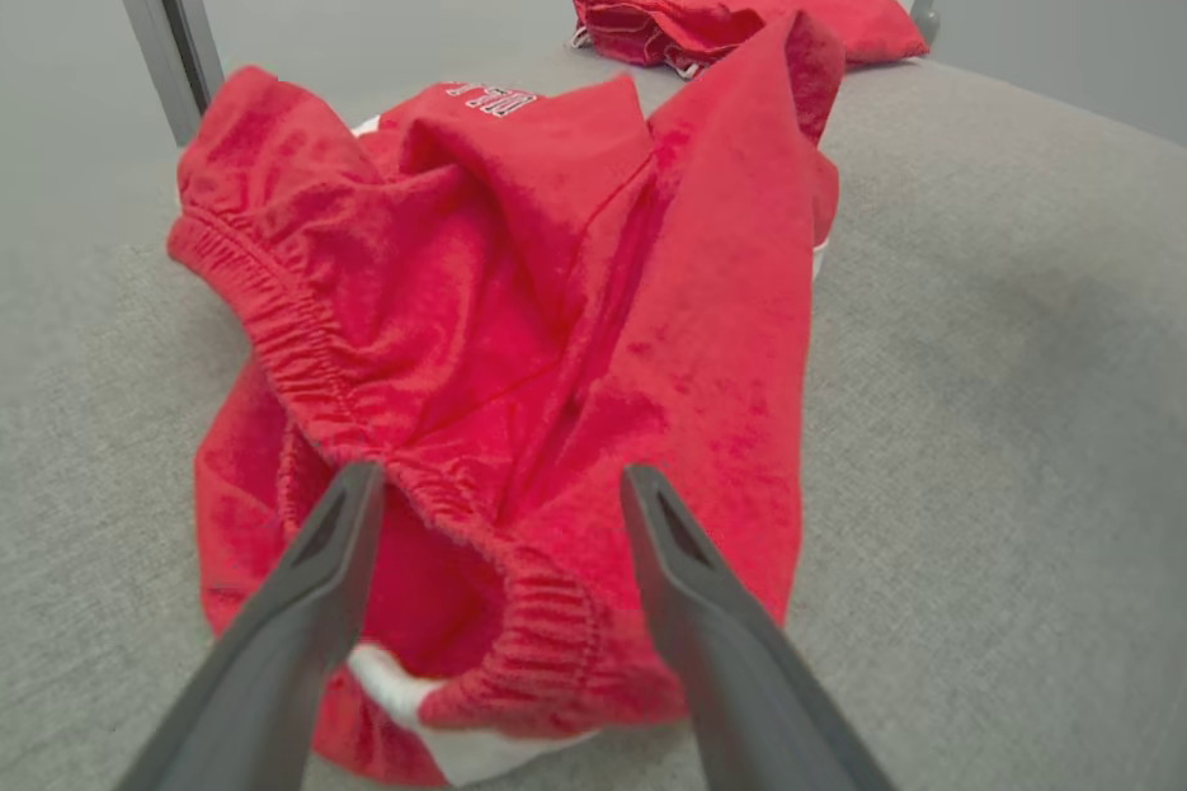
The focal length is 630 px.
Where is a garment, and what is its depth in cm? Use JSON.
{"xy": [507, 271], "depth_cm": 19.5}
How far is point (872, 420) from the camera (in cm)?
19.3
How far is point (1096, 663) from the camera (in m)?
0.150
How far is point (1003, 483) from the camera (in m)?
0.181
